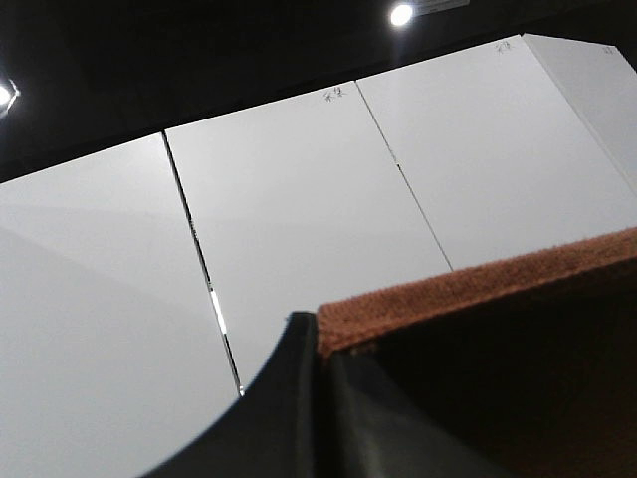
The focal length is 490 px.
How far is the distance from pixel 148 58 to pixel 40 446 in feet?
5.681

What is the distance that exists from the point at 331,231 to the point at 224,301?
0.687 feet

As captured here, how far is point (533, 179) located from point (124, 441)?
80.5 centimetres

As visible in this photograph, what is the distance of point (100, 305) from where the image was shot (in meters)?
0.727

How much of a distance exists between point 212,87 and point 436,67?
1467 millimetres

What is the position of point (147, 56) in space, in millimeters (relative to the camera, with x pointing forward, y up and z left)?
(2048, 666, 698)

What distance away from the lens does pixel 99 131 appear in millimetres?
2135

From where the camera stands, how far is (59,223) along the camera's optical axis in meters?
0.762

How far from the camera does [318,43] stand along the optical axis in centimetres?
229.9

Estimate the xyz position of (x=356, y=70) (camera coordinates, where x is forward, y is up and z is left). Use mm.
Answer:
(2390, 713, -196)

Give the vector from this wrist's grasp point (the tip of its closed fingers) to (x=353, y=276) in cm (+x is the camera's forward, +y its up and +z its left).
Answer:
(68.5, -6.5, -6.1)

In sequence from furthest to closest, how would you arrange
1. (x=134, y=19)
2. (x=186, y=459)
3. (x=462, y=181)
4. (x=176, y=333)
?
(x=134, y=19) > (x=462, y=181) > (x=176, y=333) > (x=186, y=459)

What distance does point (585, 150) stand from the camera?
962 millimetres

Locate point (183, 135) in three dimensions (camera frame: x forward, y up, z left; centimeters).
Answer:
(84.3, 13.9, 22.7)

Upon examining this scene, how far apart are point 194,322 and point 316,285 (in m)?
0.195

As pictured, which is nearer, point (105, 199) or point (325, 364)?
point (325, 364)

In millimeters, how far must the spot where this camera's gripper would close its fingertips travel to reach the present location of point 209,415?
648

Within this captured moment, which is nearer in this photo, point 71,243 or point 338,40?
point 71,243

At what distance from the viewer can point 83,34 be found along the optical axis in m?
1.912

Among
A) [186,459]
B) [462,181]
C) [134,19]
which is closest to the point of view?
[186,459]

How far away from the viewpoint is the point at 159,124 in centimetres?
222.8

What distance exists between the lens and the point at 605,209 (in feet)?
3.027

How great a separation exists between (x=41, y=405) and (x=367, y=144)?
0.644 meters

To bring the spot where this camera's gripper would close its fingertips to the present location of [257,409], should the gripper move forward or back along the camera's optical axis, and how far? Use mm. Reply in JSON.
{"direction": "back", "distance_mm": 45}

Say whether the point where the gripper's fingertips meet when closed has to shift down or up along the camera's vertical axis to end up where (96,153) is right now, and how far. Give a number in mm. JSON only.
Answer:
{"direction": "up", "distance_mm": 135}

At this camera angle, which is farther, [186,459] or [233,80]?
[233,80]

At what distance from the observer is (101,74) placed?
2.013m
